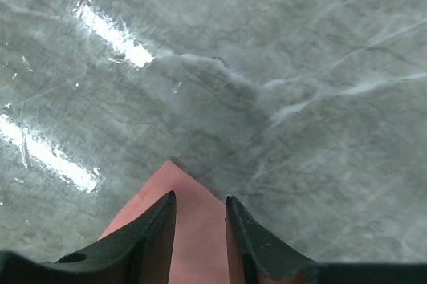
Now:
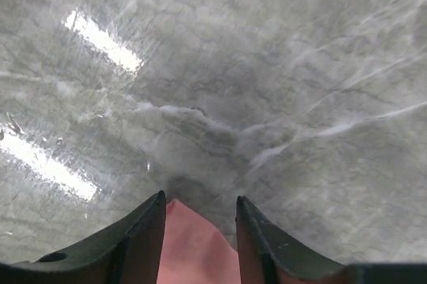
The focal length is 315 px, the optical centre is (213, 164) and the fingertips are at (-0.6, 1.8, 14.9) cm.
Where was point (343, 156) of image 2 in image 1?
[364, 118]
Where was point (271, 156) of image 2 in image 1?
[291, 114]
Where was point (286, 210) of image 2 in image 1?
[303, 172]
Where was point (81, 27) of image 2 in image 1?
out of view
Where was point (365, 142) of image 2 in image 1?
[387, 105]
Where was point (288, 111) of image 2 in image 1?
[310, 67]
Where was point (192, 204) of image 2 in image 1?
[207, 159]
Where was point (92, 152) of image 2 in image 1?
[109, 98]
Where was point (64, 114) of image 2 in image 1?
[82, 56]
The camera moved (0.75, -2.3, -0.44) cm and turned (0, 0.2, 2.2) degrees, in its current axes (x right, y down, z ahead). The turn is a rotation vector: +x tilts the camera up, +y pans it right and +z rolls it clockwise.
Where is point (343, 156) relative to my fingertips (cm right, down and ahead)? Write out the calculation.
Match in image 1: (364, 118)
Lens distortion: small
Corrected for the turn = (364, 118) rotated by (0, -0.2, -2.2) degrees = (361, 112)
Parallax in y = 112 - 156 = -44 px
Pixels from centre = 112 - 164 = -52 px
Depth = (focal length * move down - pixels from centre * move ahead) / parallax = (315 * (-2.3) - (-52) * (-0.44)) / (-44) = (-724.5 - 22.88) / (-44) = -747.38 / (-44) = 17.0 cm
Right of the camera = (x - centre x) * depth / focal length = (343 - 213) * 17.0 / 315 = 7.0 cm
Down from the camera = (y - centre y) * depth / focal length = (156 - 164) * 17.0 / 315 = -0.4 cm
Offset = (right, down, depth) - fingertips = (7.0, -0.4, 17.0) - (-0.6, 1.8, 14.9) = (7.6, -2.2, 2.1) cm
Would closing now pinch that exact spot? no
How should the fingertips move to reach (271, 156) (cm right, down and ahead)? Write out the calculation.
Match in image 1: (291, 114)
Lens distortion: small
Corrected for the turn = (291, 114) rotated by (0, -0.2, -2.2) degrees = (288, 111)
Parallax in y = 111 - 156 = -45 px
Pixels from centre = 111 - 164 = -53 px
Depth = (focal length * move down - pixels from centre * move ahead) / parallax = (315 * (-2.3) - (-53) * (-0.44)) / (-45) = (-724.5 - 23.32) / (-45) = -747.82 / (-45) = 16.6 cm
Right of the camera = (x - centre x) * depth / focal length = (271 - 213) * 16.6 / 315 = 3.1 cm
Down from the camera = (y - centre y) * depth / focal length = (156 - 164) * 16.6 / 315 = -0.4 cm
Offset = (right, down, depth) - fingertips = (3.1, -0.4, 16.6) - (-0.6, 1.8, 14.9) = (3.7, -2.2, 1.7) cm
Would closing now pinch that exact spot? no
